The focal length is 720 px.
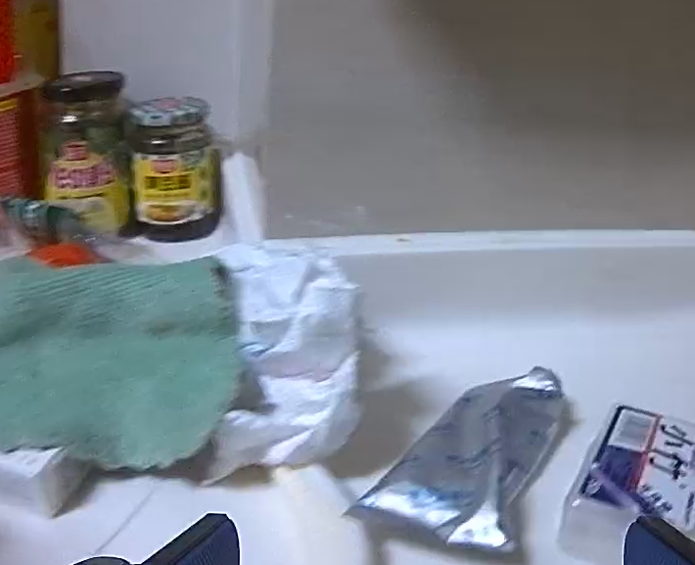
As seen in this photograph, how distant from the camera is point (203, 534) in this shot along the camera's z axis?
11.8cm

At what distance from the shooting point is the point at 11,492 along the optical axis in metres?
0.279

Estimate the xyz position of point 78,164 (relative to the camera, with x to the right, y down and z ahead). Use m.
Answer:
(-0.192, -0.086, 0.497)

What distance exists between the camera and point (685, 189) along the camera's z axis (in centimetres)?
43.7

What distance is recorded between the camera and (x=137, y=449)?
0.957ft

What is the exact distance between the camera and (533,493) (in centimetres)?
30.3

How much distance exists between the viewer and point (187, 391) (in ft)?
0.970

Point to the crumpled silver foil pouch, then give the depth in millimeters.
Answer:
[481, 455], 290 millimeters

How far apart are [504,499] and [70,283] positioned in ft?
0.685

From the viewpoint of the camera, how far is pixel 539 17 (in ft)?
1.208

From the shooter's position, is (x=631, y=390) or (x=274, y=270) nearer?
(x=274, y=270)

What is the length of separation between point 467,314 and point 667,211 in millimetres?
152

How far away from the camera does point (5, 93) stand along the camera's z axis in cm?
47.9

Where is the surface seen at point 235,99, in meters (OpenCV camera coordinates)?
(-0.091, -0.146, 0.571)

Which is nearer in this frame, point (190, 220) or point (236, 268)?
point (236, 268)

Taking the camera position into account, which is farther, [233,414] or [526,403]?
[526,403]

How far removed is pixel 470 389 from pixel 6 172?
14.53 inches

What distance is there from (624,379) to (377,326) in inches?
5.61
